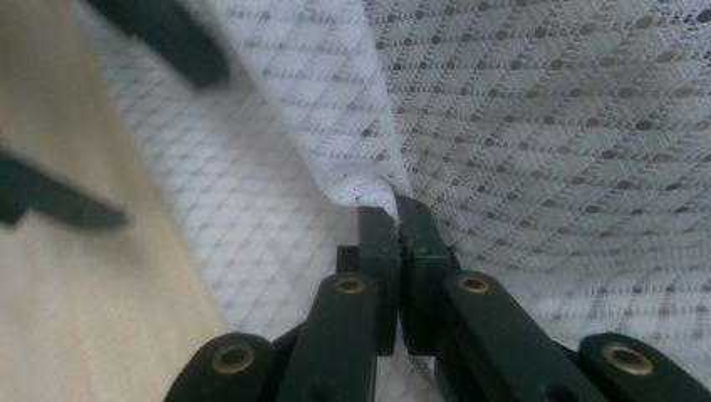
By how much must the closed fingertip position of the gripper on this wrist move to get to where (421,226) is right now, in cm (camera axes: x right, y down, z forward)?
(0.7, 0.0, -2.6)

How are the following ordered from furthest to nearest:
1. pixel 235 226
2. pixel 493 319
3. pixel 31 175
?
1. pixel 235 226
2. pixel 31 175
3. pixel 493 319

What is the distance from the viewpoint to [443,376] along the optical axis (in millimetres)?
71

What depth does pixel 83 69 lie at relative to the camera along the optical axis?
130 mm

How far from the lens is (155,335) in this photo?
0.361ft

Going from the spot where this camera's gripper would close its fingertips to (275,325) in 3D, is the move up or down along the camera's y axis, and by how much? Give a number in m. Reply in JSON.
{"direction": "down", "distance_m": 0.026}

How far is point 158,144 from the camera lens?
0.411 ft

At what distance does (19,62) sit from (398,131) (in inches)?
5.41

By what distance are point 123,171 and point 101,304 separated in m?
0.043

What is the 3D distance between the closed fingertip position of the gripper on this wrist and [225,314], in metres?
0.057

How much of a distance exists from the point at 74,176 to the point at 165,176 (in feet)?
0.096

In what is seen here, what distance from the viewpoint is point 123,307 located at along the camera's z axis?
0.111 m

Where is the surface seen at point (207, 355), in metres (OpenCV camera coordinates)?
(-0.022, 0.023, 0.055)

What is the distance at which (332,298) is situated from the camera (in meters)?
0.064

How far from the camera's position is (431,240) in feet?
0.264

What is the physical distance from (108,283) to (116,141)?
48mm

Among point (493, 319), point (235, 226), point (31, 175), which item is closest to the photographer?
point (493, 319)

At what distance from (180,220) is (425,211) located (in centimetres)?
8.0

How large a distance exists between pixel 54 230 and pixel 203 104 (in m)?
0.062

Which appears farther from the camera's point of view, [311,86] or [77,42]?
[77,42]

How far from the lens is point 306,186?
11.0 centimetres

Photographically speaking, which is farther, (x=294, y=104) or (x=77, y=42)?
(x=77, y=42)

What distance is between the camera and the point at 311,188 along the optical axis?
4.32 inches

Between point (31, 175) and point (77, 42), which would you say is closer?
point (31, 175)

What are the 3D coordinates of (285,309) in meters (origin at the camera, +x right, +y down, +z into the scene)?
(-0.019, 0.029, 0.098)

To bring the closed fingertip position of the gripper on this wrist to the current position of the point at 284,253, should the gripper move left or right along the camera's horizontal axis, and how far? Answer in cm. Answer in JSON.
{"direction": "left", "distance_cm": 2.9}

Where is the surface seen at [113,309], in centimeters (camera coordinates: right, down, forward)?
(-7.4, 3.3, 11.1)
